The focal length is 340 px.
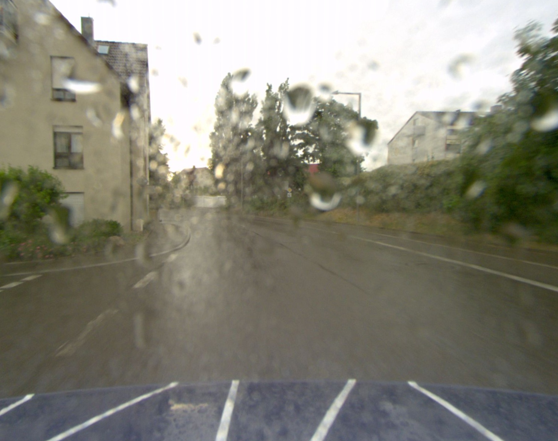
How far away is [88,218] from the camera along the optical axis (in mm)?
13548

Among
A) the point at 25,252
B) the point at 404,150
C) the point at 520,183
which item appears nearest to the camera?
the point at 25,252

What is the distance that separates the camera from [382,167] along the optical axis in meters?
22.4

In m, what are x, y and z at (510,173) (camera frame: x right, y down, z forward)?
(6.38, -1.34, 10.51)

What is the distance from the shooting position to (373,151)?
40152 millimetres

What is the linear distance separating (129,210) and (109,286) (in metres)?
10.3

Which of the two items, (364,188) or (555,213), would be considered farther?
(364,188)

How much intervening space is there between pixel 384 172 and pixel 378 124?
2059 cm

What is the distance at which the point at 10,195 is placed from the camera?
9900 mm

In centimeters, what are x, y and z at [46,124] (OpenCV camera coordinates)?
(-942, -384, 1265)

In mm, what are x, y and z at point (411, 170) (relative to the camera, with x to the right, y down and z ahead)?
(6509, -2524, 18227)

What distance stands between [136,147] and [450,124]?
39.2 meters

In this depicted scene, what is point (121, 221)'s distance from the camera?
14.0 meters

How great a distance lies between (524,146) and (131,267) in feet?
37.9

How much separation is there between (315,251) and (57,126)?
36.9 feet

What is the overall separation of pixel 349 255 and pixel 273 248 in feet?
9.53

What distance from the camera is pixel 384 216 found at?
21.6 meters

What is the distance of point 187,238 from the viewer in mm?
15925

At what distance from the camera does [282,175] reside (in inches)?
1839

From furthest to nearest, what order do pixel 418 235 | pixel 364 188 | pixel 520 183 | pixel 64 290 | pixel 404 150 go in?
pixel 404 150
pixel 364 188
pixel 418 235
pixel 520 183
pixel 64 290

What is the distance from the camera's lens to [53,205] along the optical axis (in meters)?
11.1

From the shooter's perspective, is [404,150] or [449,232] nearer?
[449,232]
